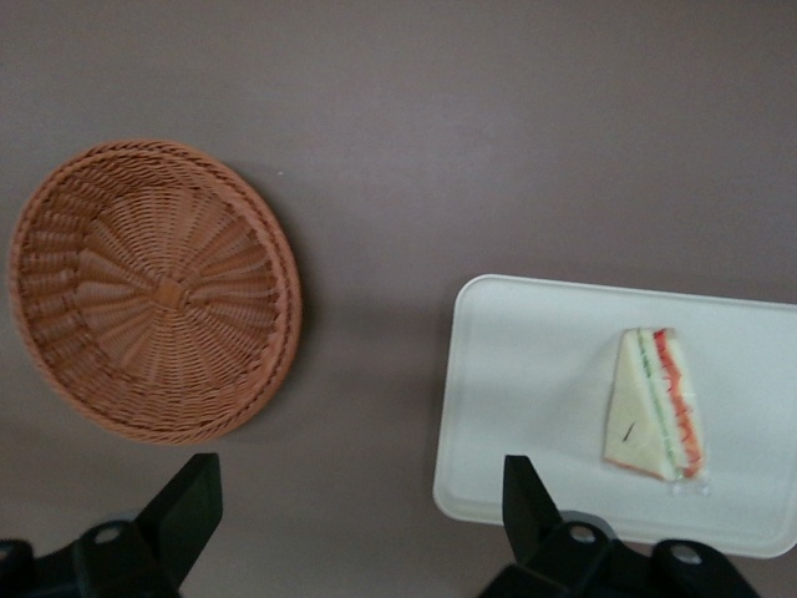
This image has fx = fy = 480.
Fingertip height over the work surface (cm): 33.5
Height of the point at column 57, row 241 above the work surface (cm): 3.0
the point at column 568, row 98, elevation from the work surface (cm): 0.0
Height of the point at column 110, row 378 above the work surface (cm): 2.1
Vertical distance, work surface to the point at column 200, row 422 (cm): 4.5
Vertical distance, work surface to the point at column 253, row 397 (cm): 5.8
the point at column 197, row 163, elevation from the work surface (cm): 5.5
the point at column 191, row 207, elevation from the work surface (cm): 1.6
